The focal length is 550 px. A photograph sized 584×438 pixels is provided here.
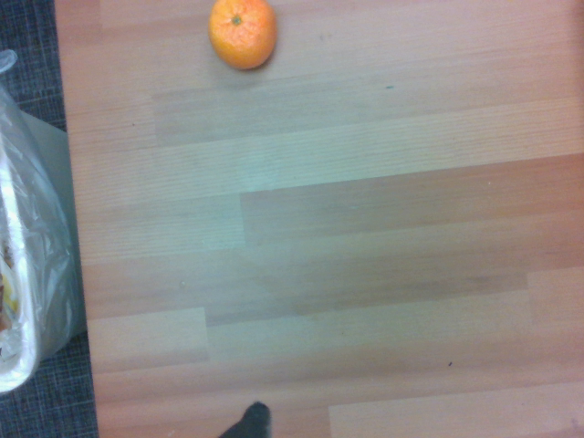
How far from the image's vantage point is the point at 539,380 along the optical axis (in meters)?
0.440

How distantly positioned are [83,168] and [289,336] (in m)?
0.215

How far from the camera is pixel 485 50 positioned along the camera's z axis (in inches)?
17.65

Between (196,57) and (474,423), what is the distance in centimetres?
36.8

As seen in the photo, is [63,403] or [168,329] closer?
[168,329]

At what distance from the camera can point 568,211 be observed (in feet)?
1.452

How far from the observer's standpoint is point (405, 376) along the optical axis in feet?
1.452

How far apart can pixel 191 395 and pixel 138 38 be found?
29.2 cm

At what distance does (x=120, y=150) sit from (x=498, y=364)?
347 mm

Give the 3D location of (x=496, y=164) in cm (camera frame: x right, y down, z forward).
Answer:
(16.3, -3.9, 44.5)

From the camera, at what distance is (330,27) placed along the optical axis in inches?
17.80

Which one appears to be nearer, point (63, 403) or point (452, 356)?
point (452, 356)

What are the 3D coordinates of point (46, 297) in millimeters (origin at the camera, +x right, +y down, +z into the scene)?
(-234, 79, 530)

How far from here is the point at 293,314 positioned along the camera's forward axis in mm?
445

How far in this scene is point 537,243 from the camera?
0.443 metres

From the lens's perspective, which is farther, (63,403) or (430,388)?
(63,403)

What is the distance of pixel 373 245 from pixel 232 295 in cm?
12.1

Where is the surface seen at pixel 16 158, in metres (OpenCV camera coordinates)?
(-0.263, -0.053, 0.533)

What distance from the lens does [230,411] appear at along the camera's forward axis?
0.445m

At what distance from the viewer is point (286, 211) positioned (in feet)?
1.467

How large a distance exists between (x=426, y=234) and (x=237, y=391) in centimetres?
19.7
